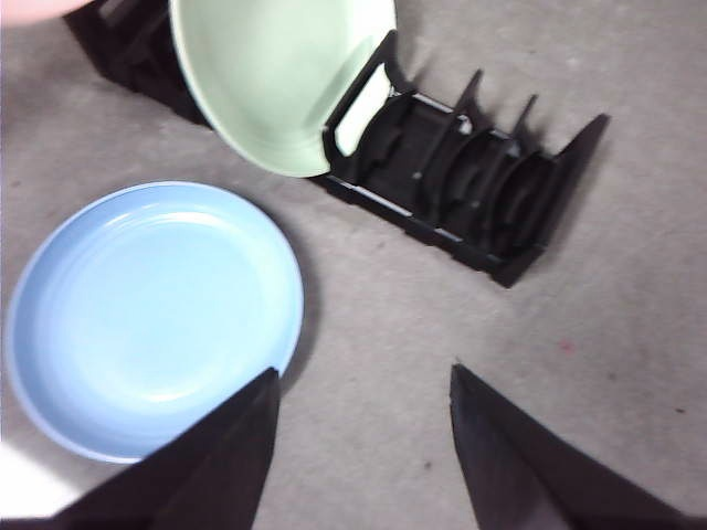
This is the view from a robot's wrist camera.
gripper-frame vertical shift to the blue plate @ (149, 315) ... 95 mm down.
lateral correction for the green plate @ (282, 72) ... Left.
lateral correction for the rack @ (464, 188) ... Right.
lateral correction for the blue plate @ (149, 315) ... Left.
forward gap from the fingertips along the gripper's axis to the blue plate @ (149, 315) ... 222 mm.
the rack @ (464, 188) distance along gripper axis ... 292 mm.
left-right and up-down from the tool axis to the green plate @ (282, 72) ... 60 mm left, 70 mm up.
